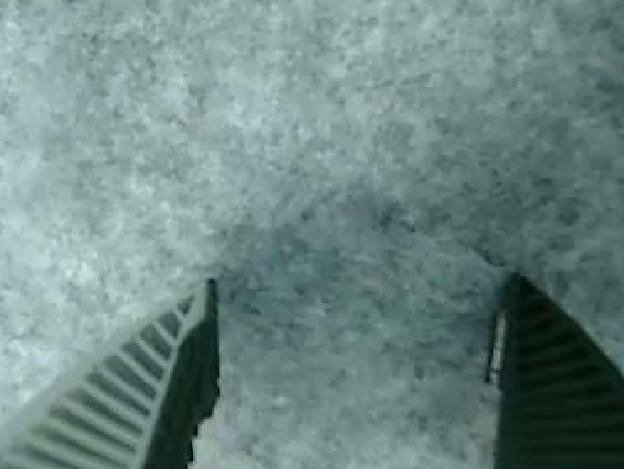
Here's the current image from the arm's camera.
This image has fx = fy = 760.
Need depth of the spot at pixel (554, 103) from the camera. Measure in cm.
I'd estimate 11.3 centimeters.
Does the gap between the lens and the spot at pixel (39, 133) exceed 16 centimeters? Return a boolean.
false
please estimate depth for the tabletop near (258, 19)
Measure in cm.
Looks like 10.9 centimeters.
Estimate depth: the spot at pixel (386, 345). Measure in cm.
Its depth is about 12.7 centimeters.
